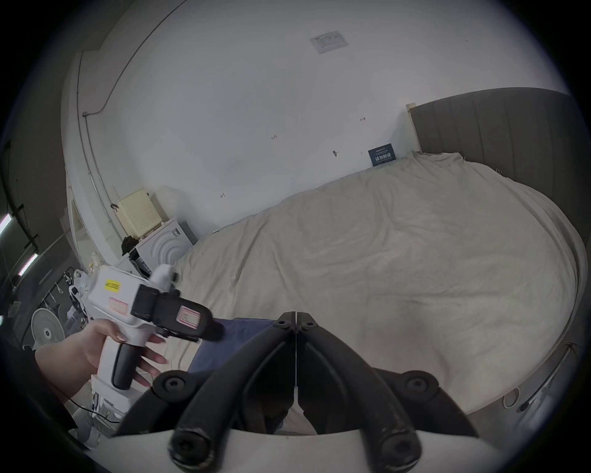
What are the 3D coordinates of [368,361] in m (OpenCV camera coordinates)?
(0.106, 0.181, 0.199)

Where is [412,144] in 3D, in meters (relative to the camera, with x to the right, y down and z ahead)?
(0.810, -0.640, 0.925)

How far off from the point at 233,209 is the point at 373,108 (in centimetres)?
135.0

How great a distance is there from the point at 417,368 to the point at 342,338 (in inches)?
5.21

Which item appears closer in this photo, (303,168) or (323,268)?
(323,268)

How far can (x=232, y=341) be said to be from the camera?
313 millimetres

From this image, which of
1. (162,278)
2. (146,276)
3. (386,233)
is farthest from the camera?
(146,276)

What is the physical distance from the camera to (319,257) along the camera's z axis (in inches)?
18.30

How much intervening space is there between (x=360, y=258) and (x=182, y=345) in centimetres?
54.8

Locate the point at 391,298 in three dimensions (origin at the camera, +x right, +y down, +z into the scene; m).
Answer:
(0.170, 0.109, 0.267)

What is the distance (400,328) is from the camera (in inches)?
8.44

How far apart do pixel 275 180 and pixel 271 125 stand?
411 mm

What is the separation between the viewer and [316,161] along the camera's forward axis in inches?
45.05

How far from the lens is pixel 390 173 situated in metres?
0.749

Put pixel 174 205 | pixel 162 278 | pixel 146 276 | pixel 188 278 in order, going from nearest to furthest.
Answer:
pixel 162 278, pixel 188 278, pixel 146 276, pixel 174 205

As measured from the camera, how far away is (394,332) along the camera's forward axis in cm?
21.4

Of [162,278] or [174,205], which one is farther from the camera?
[174,205]

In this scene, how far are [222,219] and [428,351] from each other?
5.456ft

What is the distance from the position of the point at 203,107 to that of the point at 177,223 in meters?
1.131

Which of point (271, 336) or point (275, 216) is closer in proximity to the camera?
point (271, 336)

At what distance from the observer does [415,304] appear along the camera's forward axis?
0.232m

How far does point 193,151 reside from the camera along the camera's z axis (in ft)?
4.077

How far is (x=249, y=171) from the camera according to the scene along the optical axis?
126.8 centimetres
